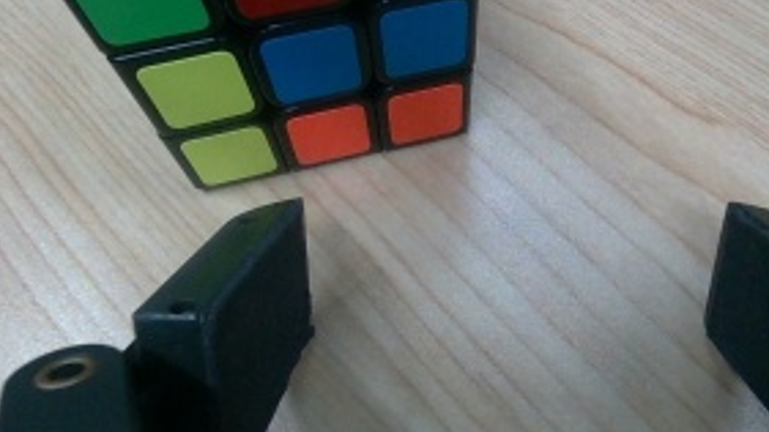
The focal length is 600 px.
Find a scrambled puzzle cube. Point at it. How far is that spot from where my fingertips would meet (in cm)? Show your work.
Where the fingertips would meet: at (497, 250), depth ≈ 11.2 cm
Scrambled puzzle cube: at (283, 23), depth ≈ 8.7 cm
Forward = object depth - fingertip depth = 8.7 - 11.2 = -2.5 cm
Right of the fingertips ≈ -3.3 cm
Down from the fingertips ≈ -3.5 cm
Total distance = √(forward² + right² + down²) = √((-2.5)² + (-3.3)² + (-3.5)²) = 5.4 cm
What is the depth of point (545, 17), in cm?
13.9
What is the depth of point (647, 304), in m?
0.10
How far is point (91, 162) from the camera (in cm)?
12.0
